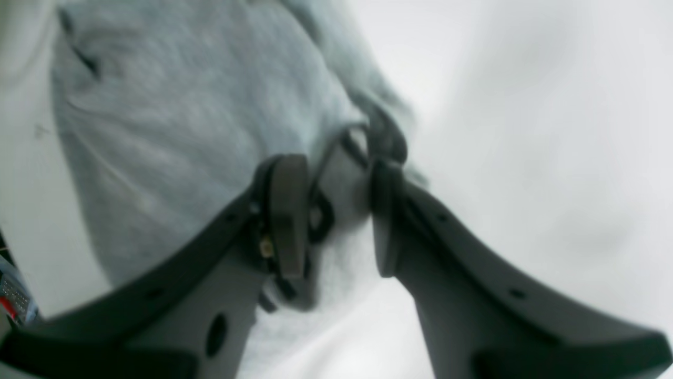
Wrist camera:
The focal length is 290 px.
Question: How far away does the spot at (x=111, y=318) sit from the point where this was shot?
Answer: about 4.8 cm

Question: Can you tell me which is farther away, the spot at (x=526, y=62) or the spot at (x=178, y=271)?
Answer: the spot at (x=526, y=62)

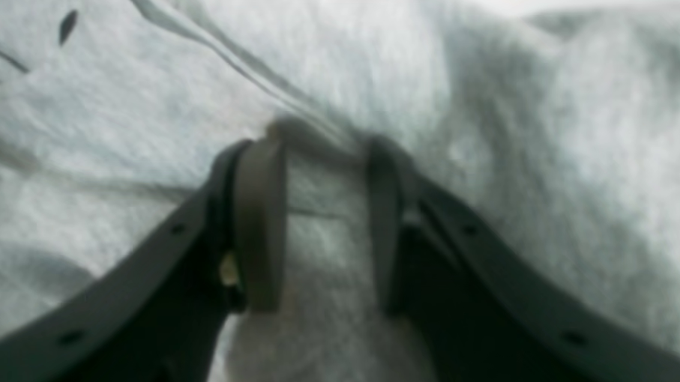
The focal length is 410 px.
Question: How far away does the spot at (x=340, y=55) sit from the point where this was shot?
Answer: about 11.1 cm

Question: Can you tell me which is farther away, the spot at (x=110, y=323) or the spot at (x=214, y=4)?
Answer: the spot at (x=214, y=4)

